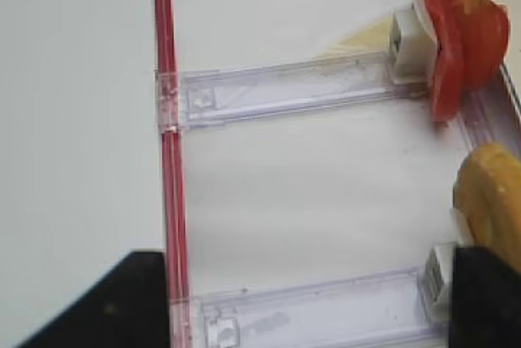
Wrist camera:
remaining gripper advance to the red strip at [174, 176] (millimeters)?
203 mm
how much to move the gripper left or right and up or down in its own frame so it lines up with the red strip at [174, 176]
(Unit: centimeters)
6.1 cm left / 7.0 cm down
